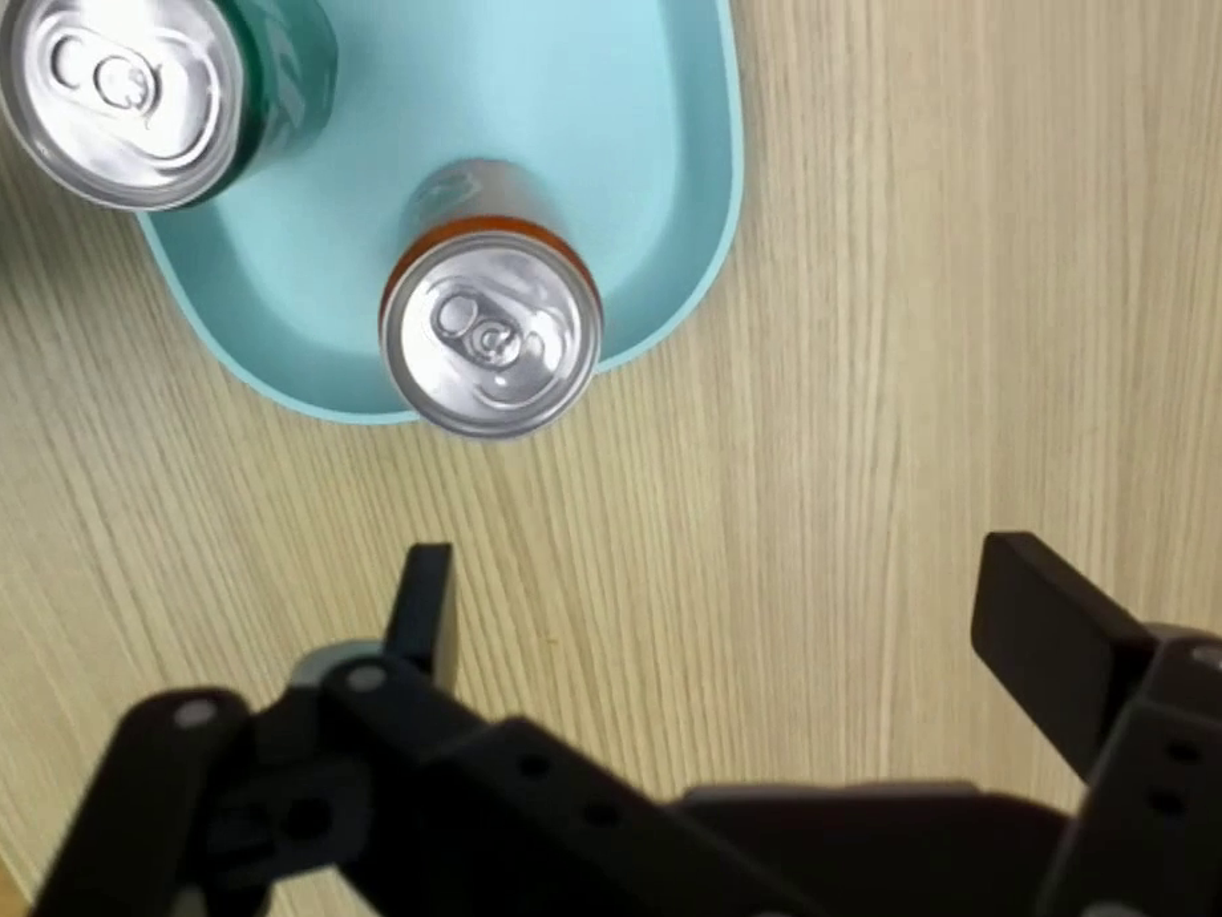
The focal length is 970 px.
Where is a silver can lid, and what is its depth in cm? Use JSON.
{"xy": [121, 68], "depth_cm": 20.8}
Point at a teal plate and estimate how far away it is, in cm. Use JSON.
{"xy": [582, 88], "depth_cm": 31.6}
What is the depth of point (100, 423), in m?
0.356
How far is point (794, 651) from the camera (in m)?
0.414
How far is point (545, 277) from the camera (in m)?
0.222
